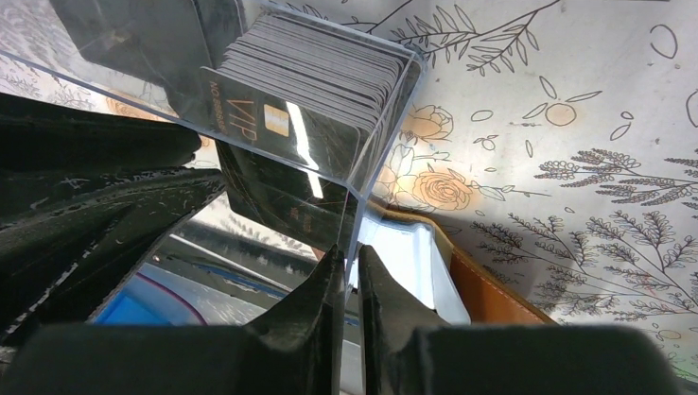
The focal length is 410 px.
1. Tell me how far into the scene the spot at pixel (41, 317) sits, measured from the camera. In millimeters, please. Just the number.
126
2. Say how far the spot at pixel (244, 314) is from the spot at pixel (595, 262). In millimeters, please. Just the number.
428
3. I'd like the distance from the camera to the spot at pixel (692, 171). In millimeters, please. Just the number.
129
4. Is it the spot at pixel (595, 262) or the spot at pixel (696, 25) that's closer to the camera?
spot at pixel (696, 25)
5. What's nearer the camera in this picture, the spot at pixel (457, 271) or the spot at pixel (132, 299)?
spot at pixel (457, 271)
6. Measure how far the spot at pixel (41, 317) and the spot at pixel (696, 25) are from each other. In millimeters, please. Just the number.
200
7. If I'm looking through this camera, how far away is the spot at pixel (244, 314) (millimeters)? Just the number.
514
